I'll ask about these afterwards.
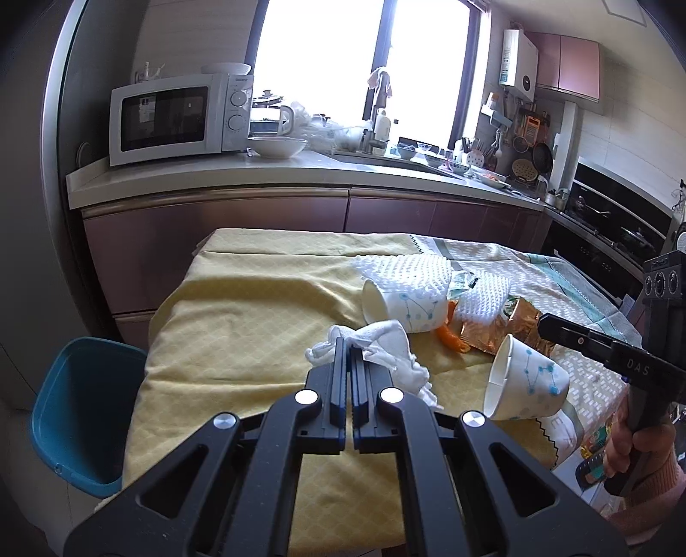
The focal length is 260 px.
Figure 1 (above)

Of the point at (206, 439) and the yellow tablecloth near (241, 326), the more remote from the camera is the yellow tablecloth near (241, 326).
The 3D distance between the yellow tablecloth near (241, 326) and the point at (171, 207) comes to 42.4 cm.
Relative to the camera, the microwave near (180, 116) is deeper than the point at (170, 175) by 6.9 cm.
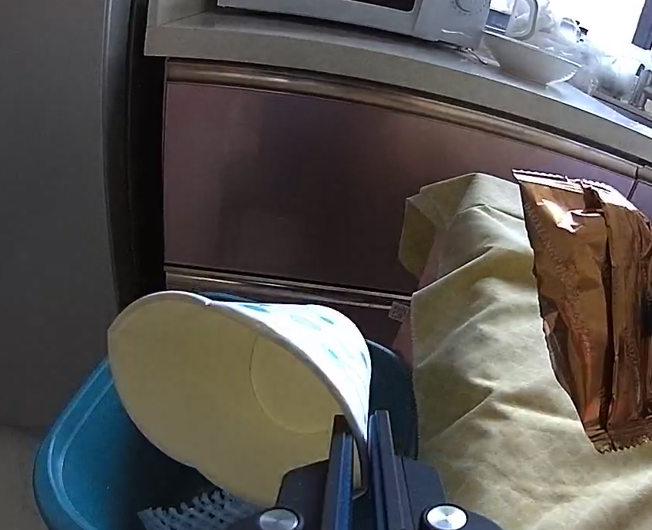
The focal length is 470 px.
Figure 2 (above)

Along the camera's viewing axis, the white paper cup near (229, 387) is 15.3 cm out.
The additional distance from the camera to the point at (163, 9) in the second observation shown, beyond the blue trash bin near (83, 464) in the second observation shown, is 28.8 cm.
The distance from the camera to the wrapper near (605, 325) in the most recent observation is 13.9 cm.
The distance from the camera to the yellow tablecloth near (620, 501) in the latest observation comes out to 16.1 cm.
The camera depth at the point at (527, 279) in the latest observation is 30.1 cm.
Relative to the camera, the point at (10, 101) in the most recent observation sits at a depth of 45.9 cm.
